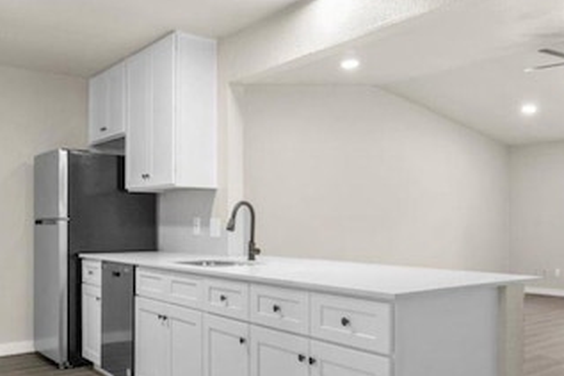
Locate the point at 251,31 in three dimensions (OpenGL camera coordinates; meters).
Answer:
(-0.17, 0.99, -3.99)

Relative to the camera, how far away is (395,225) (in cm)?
715

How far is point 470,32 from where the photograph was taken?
15.5ft

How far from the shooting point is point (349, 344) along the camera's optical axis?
2005 mm

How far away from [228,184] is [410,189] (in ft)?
12.3

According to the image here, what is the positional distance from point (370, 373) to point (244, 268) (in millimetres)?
1274

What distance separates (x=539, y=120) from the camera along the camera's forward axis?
7630 millimetres

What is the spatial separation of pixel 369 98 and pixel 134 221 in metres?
3.33

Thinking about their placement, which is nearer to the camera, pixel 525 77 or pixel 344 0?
pixel 344 0

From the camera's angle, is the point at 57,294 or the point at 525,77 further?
the point at 525,77

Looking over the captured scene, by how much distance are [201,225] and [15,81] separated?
215 centimetres

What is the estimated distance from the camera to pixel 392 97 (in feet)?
24.0

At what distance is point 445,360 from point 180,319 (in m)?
1.62

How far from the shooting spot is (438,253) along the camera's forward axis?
764 centimetres

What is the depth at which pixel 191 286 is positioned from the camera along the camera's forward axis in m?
3.10

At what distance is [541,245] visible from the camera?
8503 millimetres

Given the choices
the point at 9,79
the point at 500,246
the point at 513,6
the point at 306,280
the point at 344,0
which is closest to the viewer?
the point at 306,280

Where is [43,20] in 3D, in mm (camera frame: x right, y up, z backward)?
(-1461, 1029, -4152)

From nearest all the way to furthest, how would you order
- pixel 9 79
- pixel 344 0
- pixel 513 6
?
1. pixel 344 0
2. pixel 513 6
3. pixel 9 79

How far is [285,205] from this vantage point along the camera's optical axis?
627 cm

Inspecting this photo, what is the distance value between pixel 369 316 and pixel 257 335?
73 centimetres

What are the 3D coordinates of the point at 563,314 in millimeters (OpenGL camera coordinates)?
(3388, -1514, -6569)
